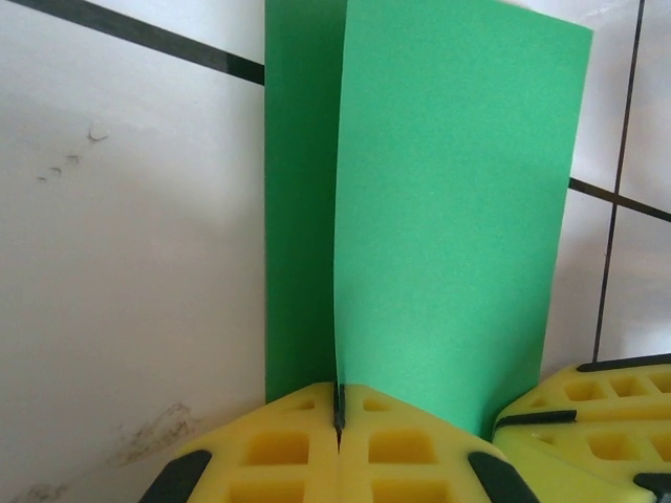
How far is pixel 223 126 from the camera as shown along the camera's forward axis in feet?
0.257

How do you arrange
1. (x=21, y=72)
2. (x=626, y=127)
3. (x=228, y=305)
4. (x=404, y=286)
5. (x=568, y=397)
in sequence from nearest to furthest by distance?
1. (x=21, y=72)
2. (x=228, y=305)
3. (x=404, y=286)
4. (x=568, y=397)
5. (x=626, y=127)

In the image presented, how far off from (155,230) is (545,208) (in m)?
0.118

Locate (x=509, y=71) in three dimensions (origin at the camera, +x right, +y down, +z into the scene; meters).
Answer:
(0.049, -0.051, 0.116)

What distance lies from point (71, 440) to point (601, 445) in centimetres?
12.2

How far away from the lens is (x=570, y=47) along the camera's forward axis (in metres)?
0.129

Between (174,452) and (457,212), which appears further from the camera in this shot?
(457,212)

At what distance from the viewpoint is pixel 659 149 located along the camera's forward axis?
0.183 m

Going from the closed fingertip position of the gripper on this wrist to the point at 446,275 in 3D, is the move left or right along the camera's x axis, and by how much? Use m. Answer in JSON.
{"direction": "right", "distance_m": 0.029}

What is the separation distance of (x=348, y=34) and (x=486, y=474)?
8.8cm

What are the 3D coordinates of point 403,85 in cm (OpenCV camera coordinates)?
(1.7, -4.0, 9.8)

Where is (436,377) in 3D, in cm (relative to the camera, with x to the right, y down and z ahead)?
(2.8, 3.4, 11.3)

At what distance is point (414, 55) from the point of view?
99 mm

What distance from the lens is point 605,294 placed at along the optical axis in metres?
0.166

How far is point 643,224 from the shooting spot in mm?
180

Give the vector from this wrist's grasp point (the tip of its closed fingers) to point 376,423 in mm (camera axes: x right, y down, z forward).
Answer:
(6, -4, -21)

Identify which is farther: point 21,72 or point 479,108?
point 479,108

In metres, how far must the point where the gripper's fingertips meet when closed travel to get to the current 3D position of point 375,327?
0.020

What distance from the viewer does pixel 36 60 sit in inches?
2.45

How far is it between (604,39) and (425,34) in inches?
3.73

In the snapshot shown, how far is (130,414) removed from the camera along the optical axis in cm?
7.3

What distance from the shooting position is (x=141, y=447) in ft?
0.246

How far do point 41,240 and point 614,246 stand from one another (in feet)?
0.626

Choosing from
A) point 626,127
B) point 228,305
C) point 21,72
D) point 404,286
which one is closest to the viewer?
point 21,72

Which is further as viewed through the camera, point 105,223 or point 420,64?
point 420,64

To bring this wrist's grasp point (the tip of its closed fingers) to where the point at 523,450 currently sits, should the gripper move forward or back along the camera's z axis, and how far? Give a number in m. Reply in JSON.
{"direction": "forward", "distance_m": 0.018}
